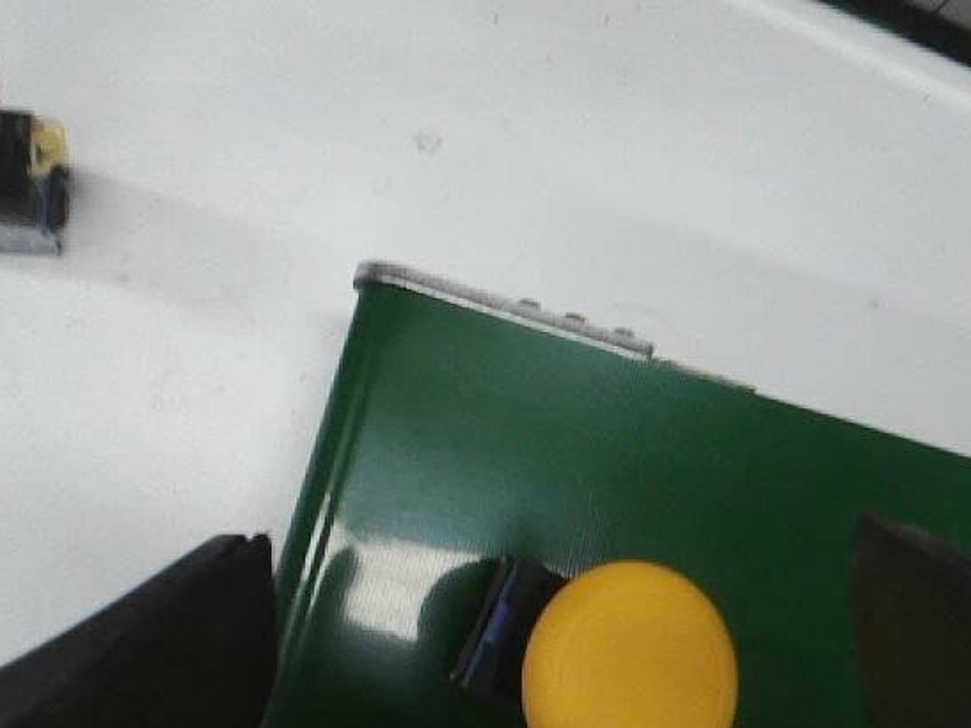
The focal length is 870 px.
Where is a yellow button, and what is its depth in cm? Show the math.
Location: (629, 673)
Endpoints: (522, 683), (735, 683)
Apparent span = 735 - 522 = 213 px
Real span ~ 3.9 cm
Depth = focal length * real span / apparent span = 870 * 3.9 / 213 = 15.9 cm
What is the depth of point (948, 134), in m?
0.366
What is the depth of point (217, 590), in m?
0.090
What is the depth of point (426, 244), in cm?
29.6
